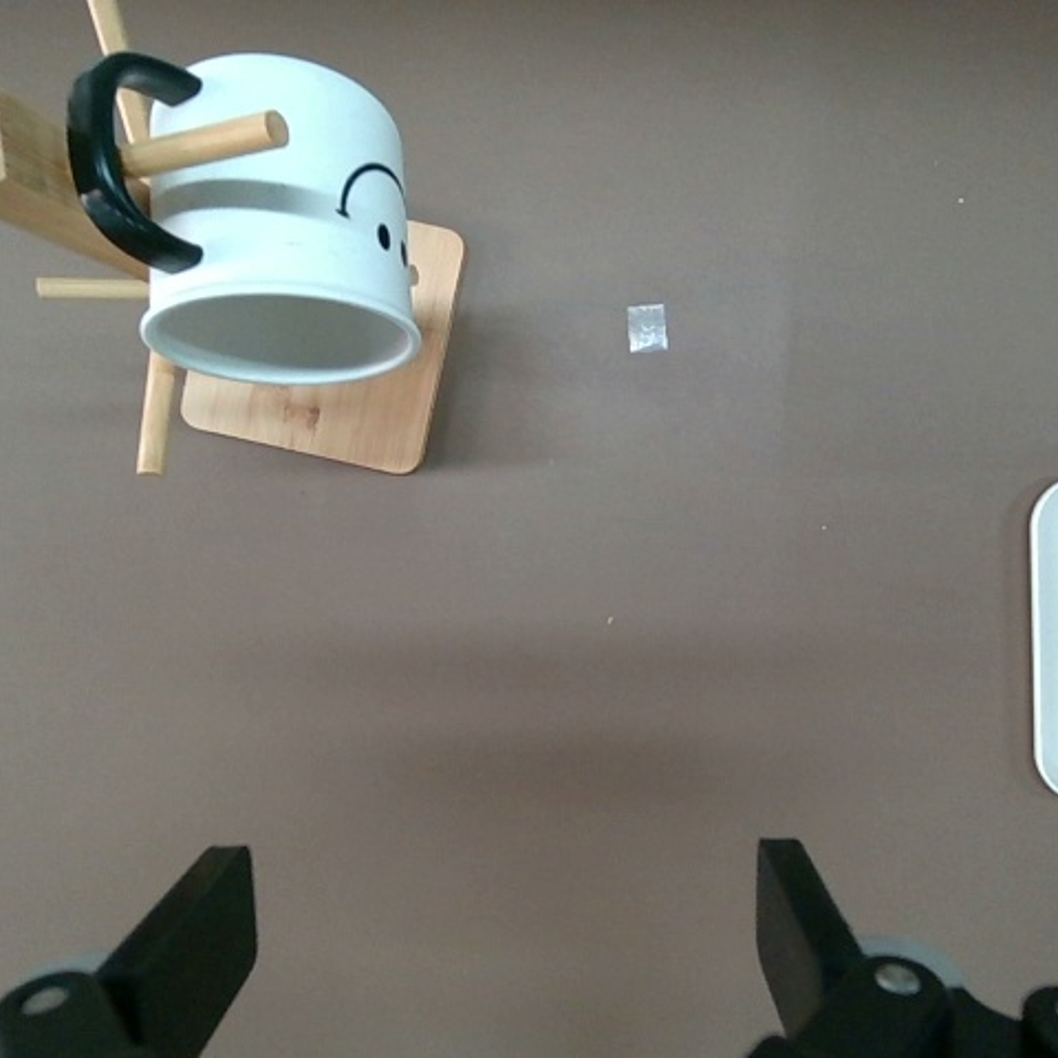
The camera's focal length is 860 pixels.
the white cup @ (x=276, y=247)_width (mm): 101
